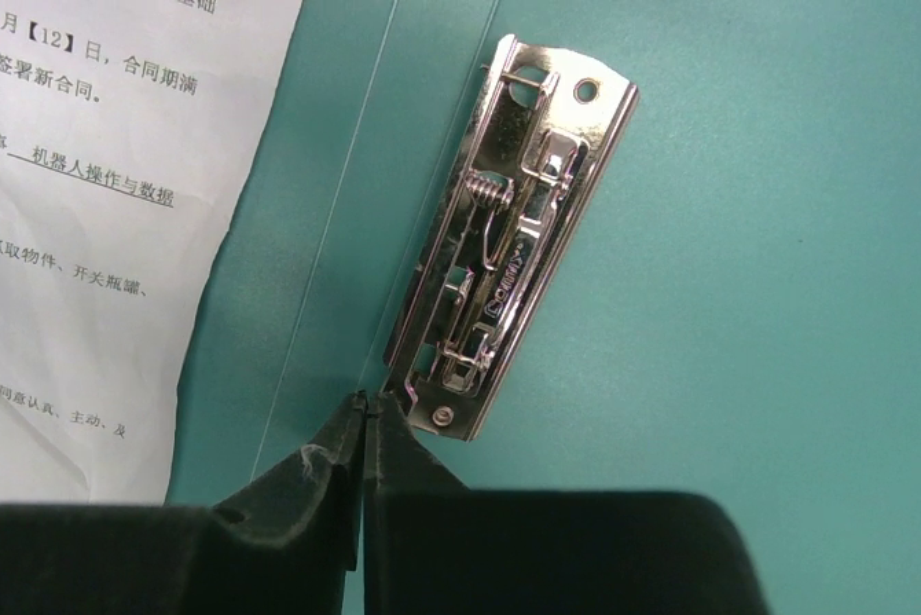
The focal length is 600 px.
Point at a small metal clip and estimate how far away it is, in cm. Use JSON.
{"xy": [554, 102], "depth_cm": 13.0}
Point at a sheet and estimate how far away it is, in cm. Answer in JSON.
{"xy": [36, 130], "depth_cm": 13.9}
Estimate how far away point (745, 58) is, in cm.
12.6
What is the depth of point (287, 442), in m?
0.17
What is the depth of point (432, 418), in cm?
16.2
